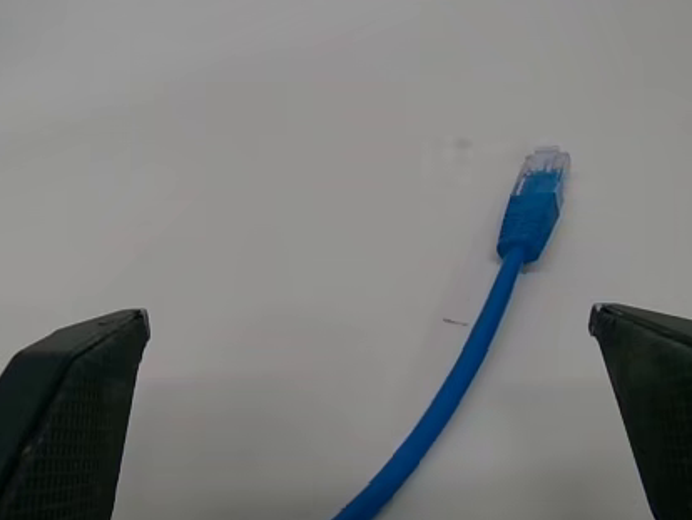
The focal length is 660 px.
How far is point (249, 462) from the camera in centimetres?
12.7

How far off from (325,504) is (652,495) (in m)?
0.06

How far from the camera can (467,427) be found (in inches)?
5.56

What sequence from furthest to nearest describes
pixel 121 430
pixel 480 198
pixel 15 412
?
pixel 480 198 > pixel 121 430 > pixel 15 412

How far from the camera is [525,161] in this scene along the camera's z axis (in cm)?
19.7

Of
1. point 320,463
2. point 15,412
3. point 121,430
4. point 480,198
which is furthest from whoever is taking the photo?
point 480,198

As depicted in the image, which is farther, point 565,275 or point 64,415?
point 565,275

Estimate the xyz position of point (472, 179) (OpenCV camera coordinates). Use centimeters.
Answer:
(3.5, -2.3, 19.0)

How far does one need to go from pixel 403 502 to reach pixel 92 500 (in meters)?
0.07

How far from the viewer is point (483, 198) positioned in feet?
0.61

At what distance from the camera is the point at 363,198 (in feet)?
0.59

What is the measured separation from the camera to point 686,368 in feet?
0.26

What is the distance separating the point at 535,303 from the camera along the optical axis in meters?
0.17

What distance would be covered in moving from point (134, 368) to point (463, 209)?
0.11 metres

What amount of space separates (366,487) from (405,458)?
10 millimetres

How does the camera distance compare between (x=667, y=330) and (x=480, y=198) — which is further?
(x=480, y=198)

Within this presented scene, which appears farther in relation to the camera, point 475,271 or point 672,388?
point 475,271

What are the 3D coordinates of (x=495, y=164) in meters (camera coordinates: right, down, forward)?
(0.043, -0.028, 0.195)

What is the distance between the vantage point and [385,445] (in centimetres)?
13.5

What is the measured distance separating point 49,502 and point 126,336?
29 millimetres

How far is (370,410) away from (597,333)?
0.177ft

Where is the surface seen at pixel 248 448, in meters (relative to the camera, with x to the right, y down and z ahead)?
(-0.019, 0.037, 0.129)

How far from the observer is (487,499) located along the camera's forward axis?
0.428ft
